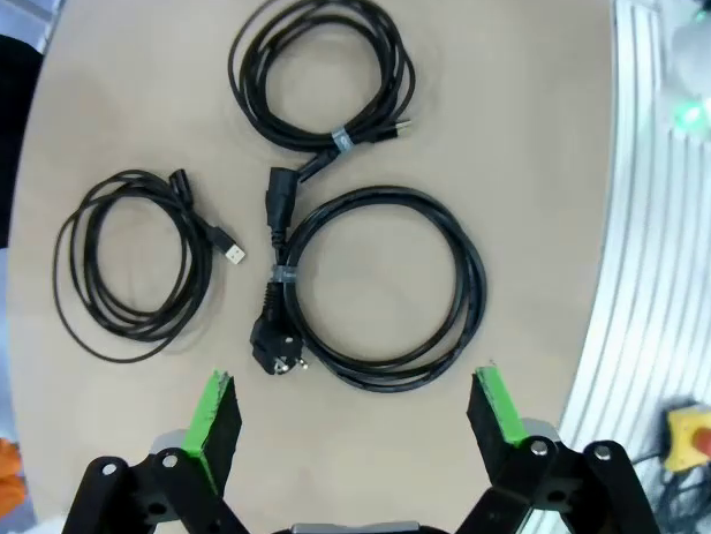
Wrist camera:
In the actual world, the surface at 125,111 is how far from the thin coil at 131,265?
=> Going straight from the surface at 125,111 to the thin coil at 131,265 covers 148 mm.
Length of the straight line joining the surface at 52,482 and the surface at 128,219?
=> distance from the surface at 52,482 to the surface at 128,219 is roughly 370 mm
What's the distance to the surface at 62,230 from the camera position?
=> Measured from the camera, the surface at 62,230 is 347 mm away.
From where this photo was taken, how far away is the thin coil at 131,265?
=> The distance from the camera to the thin coil at 131,265 is 345 mm.
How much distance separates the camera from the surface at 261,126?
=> The surface at 261,126 lies at roughly 309 mm from the camera.
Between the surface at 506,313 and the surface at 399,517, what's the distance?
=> In the real scene, the surface at 506,313 and the surface at 399,517 are separated by 209 mm, point to point.
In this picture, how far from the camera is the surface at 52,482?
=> Measured from the camera, the surface at 52,482 is 383 mm away.
